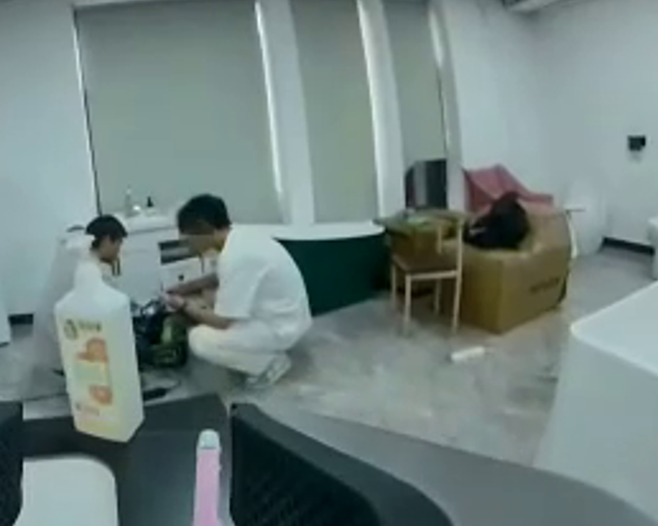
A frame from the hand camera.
Let me know whether the spot at [363, 126] is farther from the camera than 8.5ft. yes
Give me the direct distance from the spot at [241, 52] to the spot at [42, 210]. 6.6ft
How far from the spot at [65, 208] is the spot at [248, 159]? 4.9ft
Would you say the spot at [241, 52] or the spot at [65, 208] is farther from the camera? the spot at [241, 52]
Check which of the spot at [248, 159] and the spot at [42, 210] is farther from the camera. the spot at [248, 159]
Let me know whether the spot at [59, 228] is farther from the camera than 17ft. no
